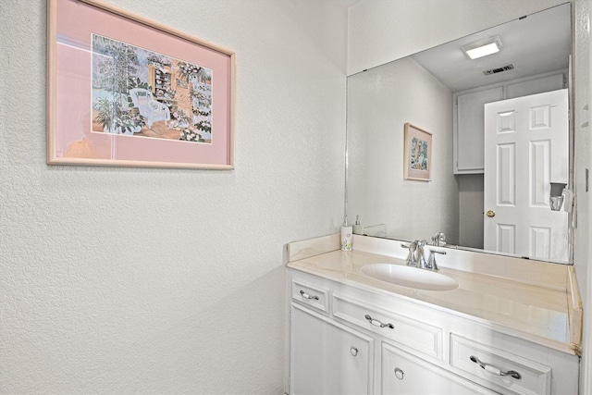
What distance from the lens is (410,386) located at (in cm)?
113

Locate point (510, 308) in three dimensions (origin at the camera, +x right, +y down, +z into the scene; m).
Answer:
(0.75, 0.39, 1.03)

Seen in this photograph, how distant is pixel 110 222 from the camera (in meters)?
1.06

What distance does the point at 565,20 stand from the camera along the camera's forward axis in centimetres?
124

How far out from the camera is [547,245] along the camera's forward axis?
1272mm

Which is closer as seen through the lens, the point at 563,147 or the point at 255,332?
the point at 563,147

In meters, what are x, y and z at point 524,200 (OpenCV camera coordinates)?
(1.03, 0.01, 1.33)

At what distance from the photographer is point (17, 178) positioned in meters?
0.89

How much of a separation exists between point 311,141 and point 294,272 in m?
0.78

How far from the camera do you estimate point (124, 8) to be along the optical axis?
1.08 metres

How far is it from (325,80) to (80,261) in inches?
63.1

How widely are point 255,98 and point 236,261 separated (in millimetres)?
818

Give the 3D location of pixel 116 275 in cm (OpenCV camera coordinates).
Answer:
(-66, 28, 108)

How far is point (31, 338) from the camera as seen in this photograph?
920 millimetres

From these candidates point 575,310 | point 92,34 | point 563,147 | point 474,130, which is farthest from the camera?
point 474,130

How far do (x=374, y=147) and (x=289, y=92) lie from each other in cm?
66

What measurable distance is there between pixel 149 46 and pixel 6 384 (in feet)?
3.96

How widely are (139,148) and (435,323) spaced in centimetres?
127

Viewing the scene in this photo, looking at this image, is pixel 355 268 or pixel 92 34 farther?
pixel 355 268

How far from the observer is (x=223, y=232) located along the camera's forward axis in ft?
4.54

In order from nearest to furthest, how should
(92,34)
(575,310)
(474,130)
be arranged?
(575,310)
(92,34)
(474,130)

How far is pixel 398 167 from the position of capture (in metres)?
1.83

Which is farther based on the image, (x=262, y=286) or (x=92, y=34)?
(x=262, y=286)
